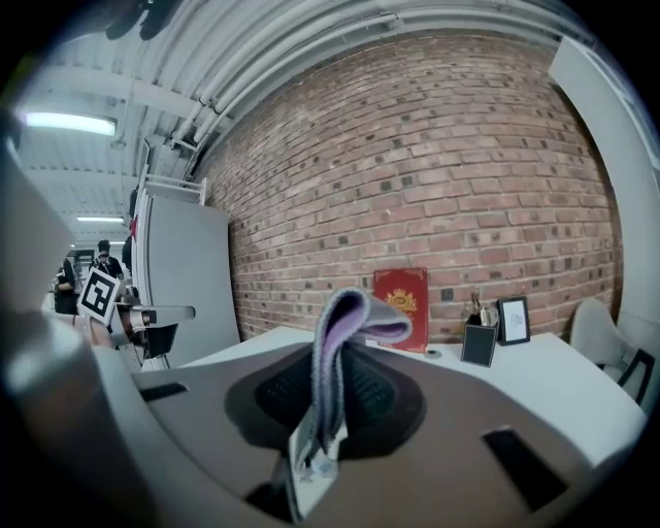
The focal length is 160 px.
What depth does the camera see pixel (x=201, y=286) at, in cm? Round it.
The depth is 75cm.

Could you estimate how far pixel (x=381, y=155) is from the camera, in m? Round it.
The depth is 0.54m.

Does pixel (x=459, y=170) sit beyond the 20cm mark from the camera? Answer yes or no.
yes

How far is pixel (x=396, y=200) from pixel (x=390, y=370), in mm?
582mm or so.

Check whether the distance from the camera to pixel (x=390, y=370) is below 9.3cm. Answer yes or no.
yes

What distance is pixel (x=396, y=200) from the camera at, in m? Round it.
About 0.53m.

